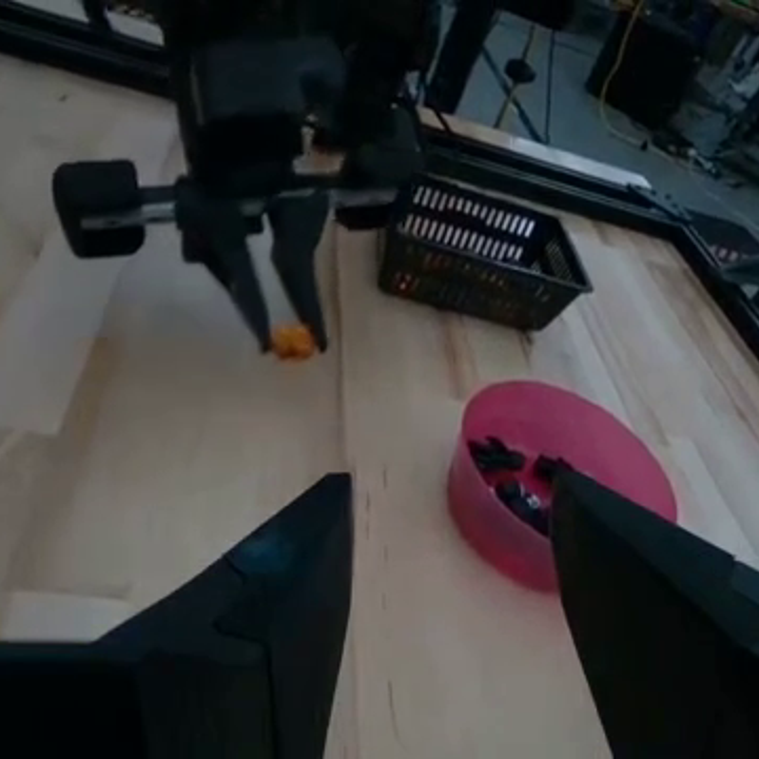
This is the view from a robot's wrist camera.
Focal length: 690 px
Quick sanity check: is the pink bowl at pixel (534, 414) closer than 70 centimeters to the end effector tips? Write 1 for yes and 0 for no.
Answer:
1
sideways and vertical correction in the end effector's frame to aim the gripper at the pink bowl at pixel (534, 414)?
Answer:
7.5 centimeters to the right, then 10.1 centimeters down
